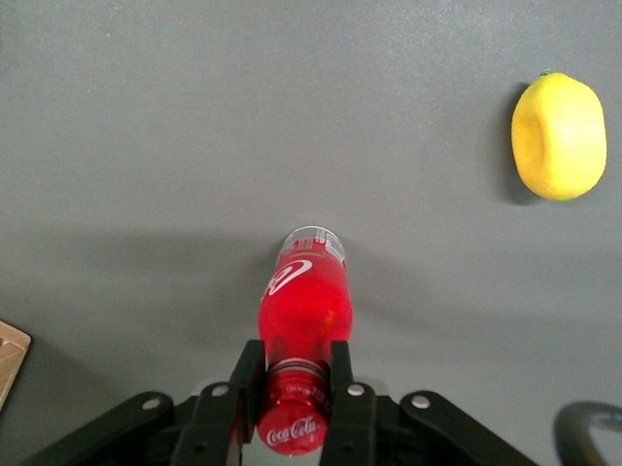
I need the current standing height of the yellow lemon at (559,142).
5.0 centimetres
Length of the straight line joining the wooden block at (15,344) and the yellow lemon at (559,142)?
44.7 centimetres
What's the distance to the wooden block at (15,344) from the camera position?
31.9 centimetres
